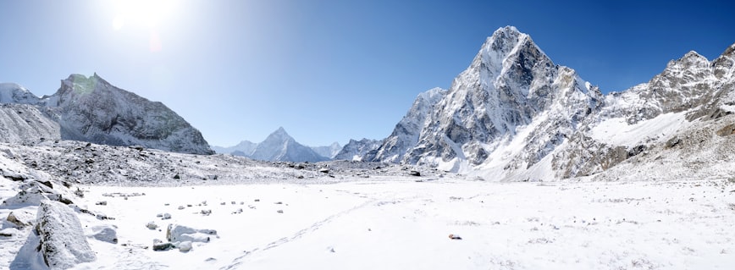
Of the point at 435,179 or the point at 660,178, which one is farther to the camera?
the point at 435,179

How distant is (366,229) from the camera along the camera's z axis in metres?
15.9

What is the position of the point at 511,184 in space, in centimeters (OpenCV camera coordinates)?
(2353, 817, 5317)

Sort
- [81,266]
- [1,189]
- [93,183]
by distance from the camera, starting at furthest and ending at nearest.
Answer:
[93,183], [1,189], [81,266]

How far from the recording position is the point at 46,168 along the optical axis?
38.7 metres

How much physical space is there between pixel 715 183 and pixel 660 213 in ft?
68.6

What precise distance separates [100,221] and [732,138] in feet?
307

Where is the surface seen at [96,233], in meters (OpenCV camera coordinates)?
(-10.31, 3.72, 12.34)

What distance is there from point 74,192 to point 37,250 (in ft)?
40.0

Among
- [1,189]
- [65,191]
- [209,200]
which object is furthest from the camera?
[209,200]

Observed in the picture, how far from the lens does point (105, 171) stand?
42550 mm

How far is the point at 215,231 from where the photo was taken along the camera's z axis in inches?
557

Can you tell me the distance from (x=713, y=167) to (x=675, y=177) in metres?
5.37

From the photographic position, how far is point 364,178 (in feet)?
241

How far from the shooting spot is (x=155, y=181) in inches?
1677

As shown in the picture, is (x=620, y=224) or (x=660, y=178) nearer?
(x=620, y=224)

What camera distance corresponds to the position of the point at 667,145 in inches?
3006

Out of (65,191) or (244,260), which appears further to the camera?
(65,191)

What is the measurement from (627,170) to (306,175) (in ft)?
240

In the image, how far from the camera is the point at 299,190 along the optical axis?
1423 inches

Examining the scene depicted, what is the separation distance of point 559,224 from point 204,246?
56.4ft

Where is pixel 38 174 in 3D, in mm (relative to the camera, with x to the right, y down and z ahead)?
(-19580, 2349, 19262)

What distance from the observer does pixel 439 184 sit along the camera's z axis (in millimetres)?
57478
